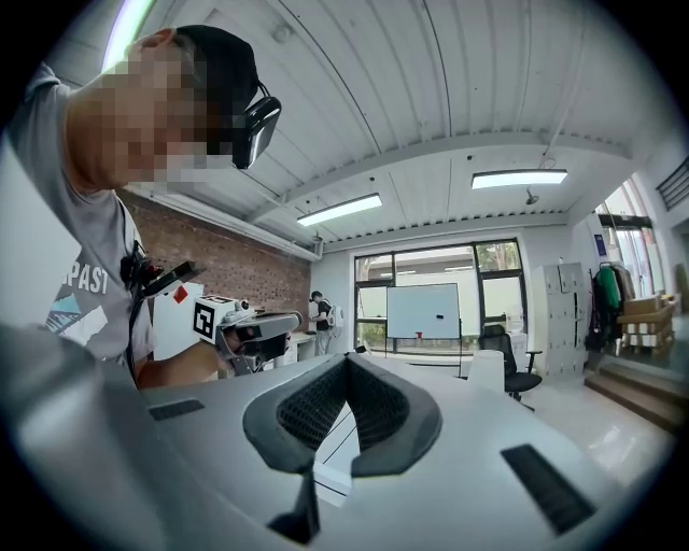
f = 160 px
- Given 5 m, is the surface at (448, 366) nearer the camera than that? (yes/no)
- Yes
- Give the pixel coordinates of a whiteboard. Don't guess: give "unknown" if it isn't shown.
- (422, 312)
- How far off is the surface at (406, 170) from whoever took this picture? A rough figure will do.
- Approx. 1.7 m
